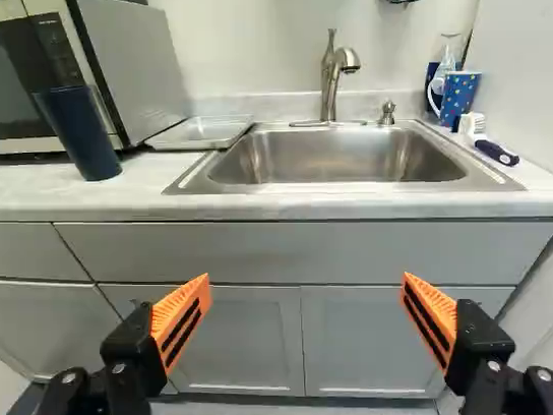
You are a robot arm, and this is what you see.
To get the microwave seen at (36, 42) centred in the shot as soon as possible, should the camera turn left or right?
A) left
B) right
A
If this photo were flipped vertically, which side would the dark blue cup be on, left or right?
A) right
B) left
B
